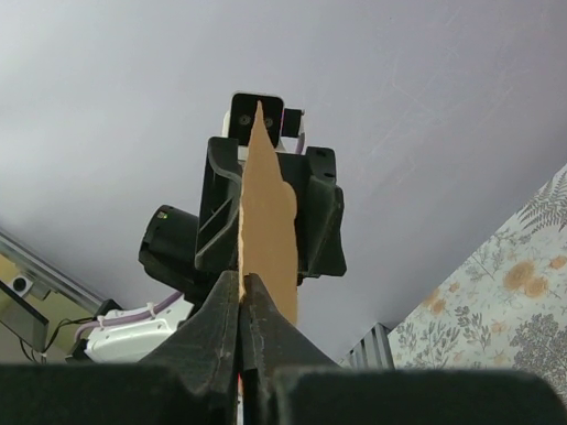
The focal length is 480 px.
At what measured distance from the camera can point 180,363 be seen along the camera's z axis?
7.6 cm

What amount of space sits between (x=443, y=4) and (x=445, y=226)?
336 millimetres

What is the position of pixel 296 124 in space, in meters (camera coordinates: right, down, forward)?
(0.010, -0.071, 0.392)

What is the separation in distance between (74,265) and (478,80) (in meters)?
0.760

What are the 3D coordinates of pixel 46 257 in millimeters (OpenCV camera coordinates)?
(-456, 86, 877)

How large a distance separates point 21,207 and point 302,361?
90.6cm

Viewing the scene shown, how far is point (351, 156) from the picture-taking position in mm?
771

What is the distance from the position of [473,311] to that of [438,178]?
0.217 meters

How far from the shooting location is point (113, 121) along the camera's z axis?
774 millimetres

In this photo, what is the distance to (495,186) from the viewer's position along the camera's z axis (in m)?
0.774

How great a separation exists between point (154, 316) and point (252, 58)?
422 millimetres

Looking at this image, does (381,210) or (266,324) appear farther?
(381,210)

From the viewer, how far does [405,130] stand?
29.55 inches

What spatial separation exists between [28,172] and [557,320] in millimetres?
825

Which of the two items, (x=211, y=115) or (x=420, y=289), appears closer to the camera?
(x=211, y=115)

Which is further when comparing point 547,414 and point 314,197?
point 314,197

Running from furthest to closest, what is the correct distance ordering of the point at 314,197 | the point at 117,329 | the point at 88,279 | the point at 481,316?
the point at 88,279 > the point at 481,316 > the point at 117,329 > the point at 314,197

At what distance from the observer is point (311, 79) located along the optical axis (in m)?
0.732

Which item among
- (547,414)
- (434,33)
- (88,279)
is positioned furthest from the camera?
(88,279)

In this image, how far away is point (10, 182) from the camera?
82.6 centimetres

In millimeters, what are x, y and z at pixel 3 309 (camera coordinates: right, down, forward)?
(-542, 189, 872)

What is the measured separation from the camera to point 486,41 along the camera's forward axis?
2.298 ft

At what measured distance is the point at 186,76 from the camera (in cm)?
74.1
